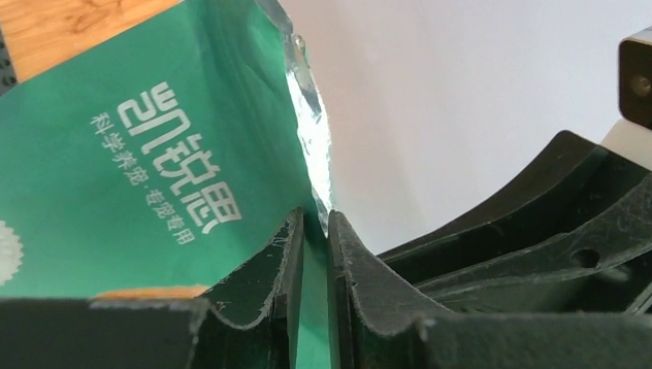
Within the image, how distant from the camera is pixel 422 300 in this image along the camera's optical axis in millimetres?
81

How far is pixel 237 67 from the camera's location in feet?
0.46

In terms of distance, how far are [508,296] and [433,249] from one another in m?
0.03

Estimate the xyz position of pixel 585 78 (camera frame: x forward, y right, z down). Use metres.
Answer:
(0.553, 0.324, -0.132)

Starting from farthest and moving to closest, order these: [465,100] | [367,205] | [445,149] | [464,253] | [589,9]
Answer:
[367,205] > [445,149] > [465,100] > [589,9] > [464,253]

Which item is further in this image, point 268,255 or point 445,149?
point 445,149

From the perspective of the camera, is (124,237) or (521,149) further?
(521,149)

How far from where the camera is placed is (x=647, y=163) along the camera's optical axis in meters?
0.19

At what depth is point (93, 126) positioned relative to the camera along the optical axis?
5.65 inches

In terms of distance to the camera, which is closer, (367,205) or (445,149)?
(445,149)

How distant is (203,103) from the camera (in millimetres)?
148

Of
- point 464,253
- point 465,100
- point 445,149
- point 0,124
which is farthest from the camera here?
point 445,149

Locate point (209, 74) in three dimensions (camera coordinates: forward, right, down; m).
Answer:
(0.143, -0.038, -0.036)

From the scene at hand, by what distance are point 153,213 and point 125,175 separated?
18 mm

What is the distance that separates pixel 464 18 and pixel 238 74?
49.3 cm

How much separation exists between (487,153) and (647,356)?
0.66 metres

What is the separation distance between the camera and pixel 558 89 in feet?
1.87

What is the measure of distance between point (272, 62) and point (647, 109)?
0.17 meters

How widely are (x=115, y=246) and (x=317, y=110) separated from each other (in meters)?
0.10

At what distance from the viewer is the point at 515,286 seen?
159 millimetres

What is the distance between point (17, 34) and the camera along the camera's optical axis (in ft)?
1.35

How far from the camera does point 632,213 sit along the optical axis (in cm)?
16.1

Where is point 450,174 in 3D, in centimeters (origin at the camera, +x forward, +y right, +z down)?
(69.6, 19.3, -1.6)
